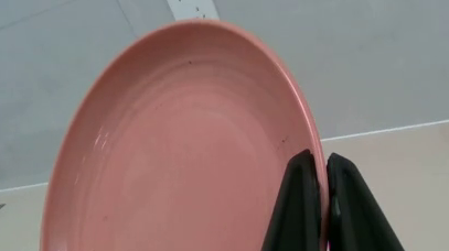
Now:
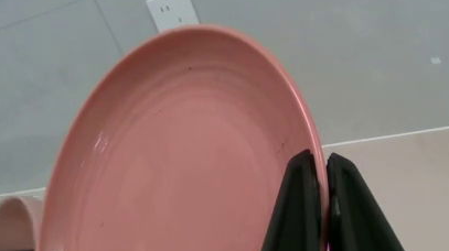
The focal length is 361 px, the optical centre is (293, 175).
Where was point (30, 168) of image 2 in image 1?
[50, 161]
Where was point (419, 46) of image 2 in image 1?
[443, 33]
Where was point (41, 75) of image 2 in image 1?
[59, 67]
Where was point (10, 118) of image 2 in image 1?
[30, 111]
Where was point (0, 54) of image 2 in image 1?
[20, 47]
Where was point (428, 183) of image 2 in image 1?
out of view
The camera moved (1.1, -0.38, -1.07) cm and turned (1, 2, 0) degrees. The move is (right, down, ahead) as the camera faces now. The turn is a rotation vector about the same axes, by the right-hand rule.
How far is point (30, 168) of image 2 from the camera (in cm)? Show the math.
In image 1: (50, 161)
Lens distortion: small
With the camera's turn undone = (50, 161) rotated by (-1, -2, 0) degrees = (31, 167)
Shift in x = 31 − 30 = 1 px, too small to triangulate
Depth ≈ 97.3 cm
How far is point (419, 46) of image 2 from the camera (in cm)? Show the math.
In image 1: (443, 33)
Lens distortion: small
With the camera's turn undone = (443, 33) rotated by (-1, -2, 0) degrees = (427, 42)
Shift in x = 427 − 419 = 8 px, too small to triangulate
Depth ≈ 60.2 cm
